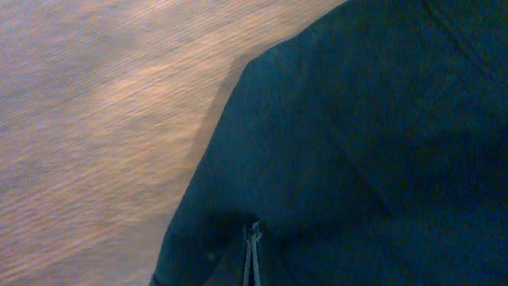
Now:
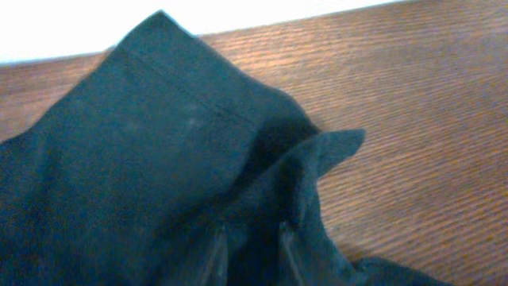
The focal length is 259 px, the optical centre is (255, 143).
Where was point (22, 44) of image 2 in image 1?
out of view
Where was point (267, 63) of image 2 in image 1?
out of view
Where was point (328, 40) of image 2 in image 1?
out of view
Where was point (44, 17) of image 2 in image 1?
out of view
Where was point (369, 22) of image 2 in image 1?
out of view
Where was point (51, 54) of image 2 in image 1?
out of view
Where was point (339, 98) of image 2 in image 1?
out of view
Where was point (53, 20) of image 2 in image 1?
out of view
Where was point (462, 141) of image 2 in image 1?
out of view
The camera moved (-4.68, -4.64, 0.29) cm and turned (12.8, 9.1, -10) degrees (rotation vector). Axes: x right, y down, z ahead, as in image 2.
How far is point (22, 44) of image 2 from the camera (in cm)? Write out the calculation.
Same point in image 1: out of view, so can't triangulate
Depth by eye ≈ 11.4 cm
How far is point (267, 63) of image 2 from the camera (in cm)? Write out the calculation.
Same point in image 1: out of view, so can't triangulate
Depth by eye ≈ 13.3 cm
